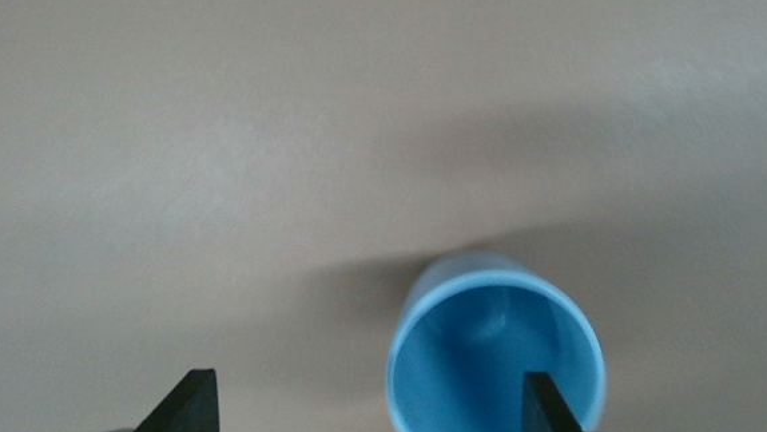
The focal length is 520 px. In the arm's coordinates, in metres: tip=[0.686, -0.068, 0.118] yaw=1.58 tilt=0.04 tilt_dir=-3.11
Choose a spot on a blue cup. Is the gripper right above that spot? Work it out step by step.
Blue cup: at (483, 321)
Where the gripper would land: (383, 312)
Offset right in the image ≈ 0.053 m
Offset up in the image ≈ -0.005 m
Image right, in the arm's axes = (cos(yaw), sin(yaw)) = (cos(1.58), sin(1.58)) = (-0.009, 1.000)
Image up, in the arm's axes = (-sin(yaw), cos(yaw)) = (-1.000, -0.009)
Move = offset right × image right + offset up × image up = 0.053 × (-0.009, 1.000) + (-0.005) × (-1.000, -0.009) = (0.005, 0.053) m
New position = tip + move = (0.686, -0.068) + (0.005, 0.053) = (0.691, -0.015) m
Distance to move = √(0.005² + 0.053²) = 0.053 m
Lined up (within 0.02 m)? 0.053 ≥ 0.02, so no
